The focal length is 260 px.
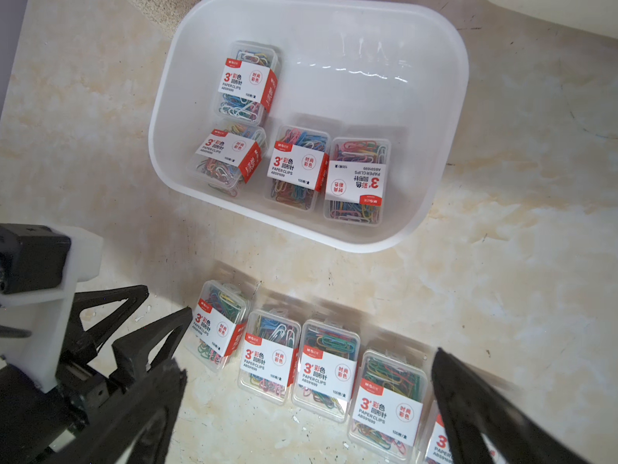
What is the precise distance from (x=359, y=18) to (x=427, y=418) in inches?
11.74

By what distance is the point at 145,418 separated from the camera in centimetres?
7.7

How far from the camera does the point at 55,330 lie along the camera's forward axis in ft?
0.535

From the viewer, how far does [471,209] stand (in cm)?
22.1

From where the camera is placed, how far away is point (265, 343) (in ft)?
0.794

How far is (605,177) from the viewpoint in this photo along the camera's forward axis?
196 millimetres

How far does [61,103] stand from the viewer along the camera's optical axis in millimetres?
367

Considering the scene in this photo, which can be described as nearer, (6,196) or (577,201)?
(577,201)

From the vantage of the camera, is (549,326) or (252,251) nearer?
(549,326)

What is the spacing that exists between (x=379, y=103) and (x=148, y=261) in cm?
30.9

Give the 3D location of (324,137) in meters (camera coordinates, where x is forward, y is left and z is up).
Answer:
(0.235, -0.014, 0.080)

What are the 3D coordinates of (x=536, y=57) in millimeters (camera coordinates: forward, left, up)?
(209, -187, 134)

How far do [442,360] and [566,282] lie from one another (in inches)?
7.34

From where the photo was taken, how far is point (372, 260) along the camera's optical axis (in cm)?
24.5

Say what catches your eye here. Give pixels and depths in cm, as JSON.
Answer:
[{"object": "white storage box", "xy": [366, 92], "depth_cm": 24.6}]

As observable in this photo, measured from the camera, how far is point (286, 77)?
268mm

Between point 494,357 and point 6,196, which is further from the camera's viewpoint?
point 6,196

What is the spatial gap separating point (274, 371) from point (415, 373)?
0.121 metres
